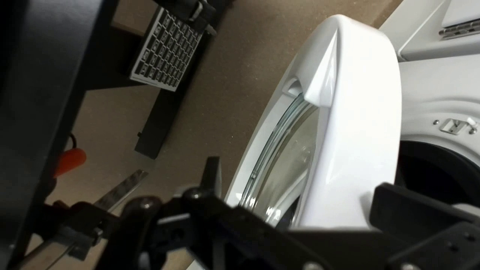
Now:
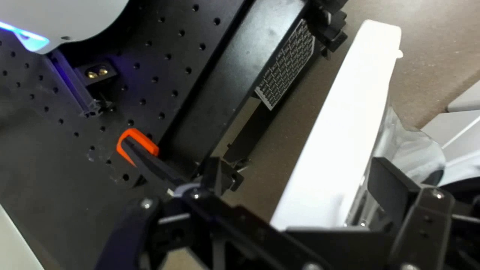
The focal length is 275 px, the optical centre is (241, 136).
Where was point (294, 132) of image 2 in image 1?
[209, 108]
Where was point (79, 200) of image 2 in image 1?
out of view
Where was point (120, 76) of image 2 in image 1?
out of view
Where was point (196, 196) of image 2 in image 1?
on the gripper
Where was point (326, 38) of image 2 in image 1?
[185, 18]
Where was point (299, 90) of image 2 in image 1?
[206, 60]
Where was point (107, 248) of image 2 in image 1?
on the gripper
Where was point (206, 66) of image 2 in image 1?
out of view
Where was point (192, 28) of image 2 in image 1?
out of view
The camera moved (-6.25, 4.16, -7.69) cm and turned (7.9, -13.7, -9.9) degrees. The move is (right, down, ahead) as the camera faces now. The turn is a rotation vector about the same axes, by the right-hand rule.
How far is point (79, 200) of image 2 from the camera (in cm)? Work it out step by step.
Same point in image 1: out of view, so can't triangulate
Depth ≈ 29.5 cm
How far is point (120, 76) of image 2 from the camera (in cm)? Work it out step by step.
Same point in image 1: out of view, so can't triangulate
Depth ≈ 26.1 cm
